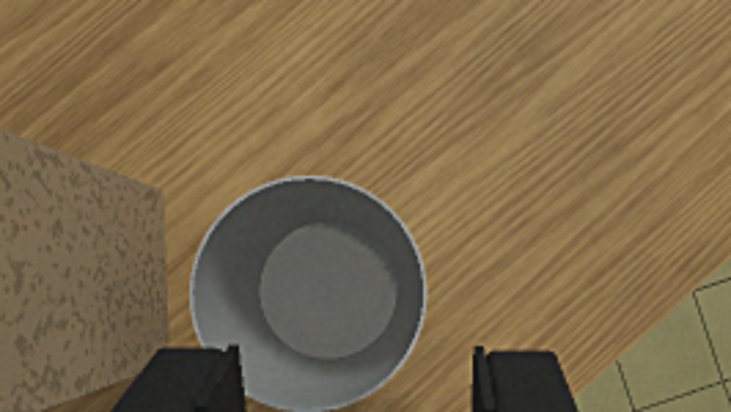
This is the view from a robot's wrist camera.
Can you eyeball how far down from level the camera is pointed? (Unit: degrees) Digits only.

83

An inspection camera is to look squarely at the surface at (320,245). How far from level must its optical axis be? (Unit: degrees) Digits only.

90

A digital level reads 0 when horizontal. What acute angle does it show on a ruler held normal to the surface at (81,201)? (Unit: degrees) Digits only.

0

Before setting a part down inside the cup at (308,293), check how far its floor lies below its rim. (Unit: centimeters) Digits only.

5.9

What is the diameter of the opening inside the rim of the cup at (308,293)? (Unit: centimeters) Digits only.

7.4

